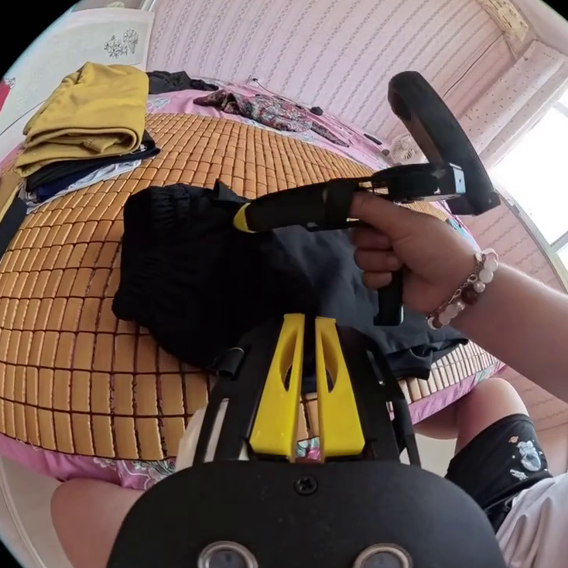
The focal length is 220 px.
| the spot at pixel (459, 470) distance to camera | 8 inches. |
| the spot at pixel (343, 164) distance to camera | 27 inches. |
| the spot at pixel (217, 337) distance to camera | 8 inches. |
